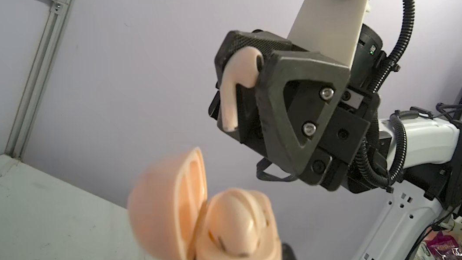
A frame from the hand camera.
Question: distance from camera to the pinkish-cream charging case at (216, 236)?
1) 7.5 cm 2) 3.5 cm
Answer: 1

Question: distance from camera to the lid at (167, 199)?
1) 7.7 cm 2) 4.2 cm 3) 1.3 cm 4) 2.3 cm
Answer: 1

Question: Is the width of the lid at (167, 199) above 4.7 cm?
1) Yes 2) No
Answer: 2

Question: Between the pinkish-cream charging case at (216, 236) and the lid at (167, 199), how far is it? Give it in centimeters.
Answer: 1.5 cm

